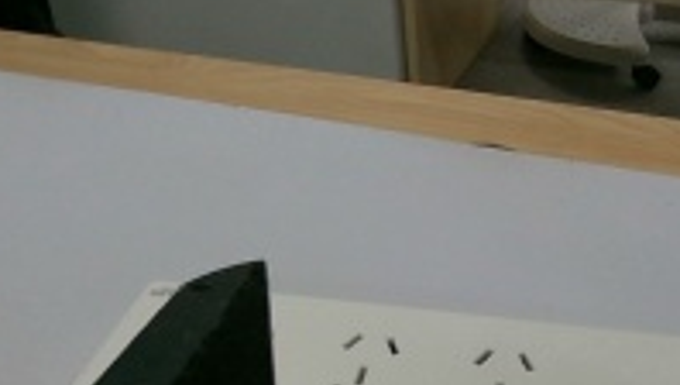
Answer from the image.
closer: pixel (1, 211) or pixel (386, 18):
Pixel (1, 211)
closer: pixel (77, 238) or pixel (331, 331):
Pixel (331, 331)
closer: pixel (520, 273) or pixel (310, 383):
Pixel (310, 383)
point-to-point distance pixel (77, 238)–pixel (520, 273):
8.0 inches
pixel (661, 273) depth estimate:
11.4 inches
